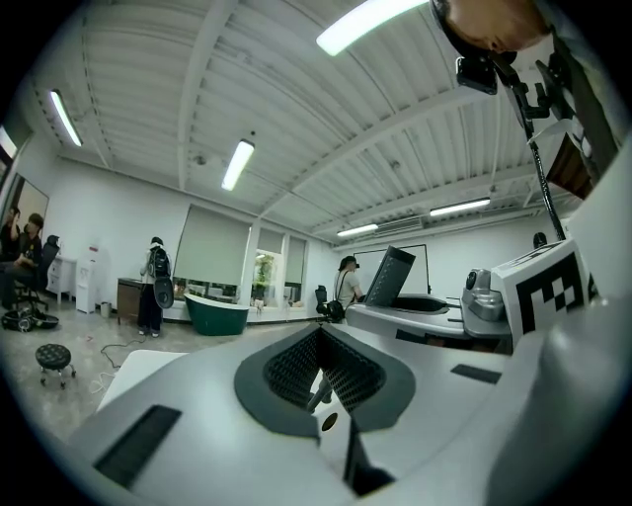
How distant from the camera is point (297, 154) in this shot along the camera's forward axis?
194.9cm

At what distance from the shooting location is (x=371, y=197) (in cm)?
283.0

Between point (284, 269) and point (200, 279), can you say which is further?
point (284, 269)

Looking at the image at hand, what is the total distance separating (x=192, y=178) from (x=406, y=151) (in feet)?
12.43

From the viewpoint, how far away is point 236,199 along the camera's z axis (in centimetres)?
313.1

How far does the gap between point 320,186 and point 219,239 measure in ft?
8.36

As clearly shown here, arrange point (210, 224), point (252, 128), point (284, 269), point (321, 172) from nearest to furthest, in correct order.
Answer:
point (252, 128) → point (321, 172) → point (210, 224) → point (284, 269)

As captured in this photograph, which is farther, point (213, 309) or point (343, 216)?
point (343, 216)

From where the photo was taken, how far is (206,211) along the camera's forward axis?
2.94 m

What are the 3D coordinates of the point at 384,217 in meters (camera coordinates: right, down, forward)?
(1.688, -0.828, 3.577)

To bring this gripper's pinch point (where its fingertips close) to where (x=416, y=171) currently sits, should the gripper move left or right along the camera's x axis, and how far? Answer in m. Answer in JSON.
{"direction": "right", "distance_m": 1.548}

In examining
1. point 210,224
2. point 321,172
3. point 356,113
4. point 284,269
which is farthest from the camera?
point 284,269

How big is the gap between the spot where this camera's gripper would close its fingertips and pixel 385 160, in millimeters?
2452

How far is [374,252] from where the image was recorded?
2.35m

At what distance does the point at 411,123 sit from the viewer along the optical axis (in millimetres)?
1103

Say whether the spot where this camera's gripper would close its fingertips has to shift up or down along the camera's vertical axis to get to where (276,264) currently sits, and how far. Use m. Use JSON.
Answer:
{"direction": "down", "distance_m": 0.331}

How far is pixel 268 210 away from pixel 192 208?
1.77m

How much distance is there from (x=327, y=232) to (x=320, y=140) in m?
3.17

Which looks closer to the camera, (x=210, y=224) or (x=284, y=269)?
(x=210, y=224)

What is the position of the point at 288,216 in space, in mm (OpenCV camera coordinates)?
(-795, -911, 3959)

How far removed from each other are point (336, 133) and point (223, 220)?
3.05 meters

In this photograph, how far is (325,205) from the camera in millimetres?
3284

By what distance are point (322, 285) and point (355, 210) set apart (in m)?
2.67

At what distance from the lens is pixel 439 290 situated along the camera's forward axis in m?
2.98

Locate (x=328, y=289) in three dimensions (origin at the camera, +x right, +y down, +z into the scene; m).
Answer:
(0.351, 1.336, 5.059)

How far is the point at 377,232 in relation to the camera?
157.03 inches

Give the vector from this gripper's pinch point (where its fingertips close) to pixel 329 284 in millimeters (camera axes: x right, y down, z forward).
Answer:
(380, 1120, 5003)
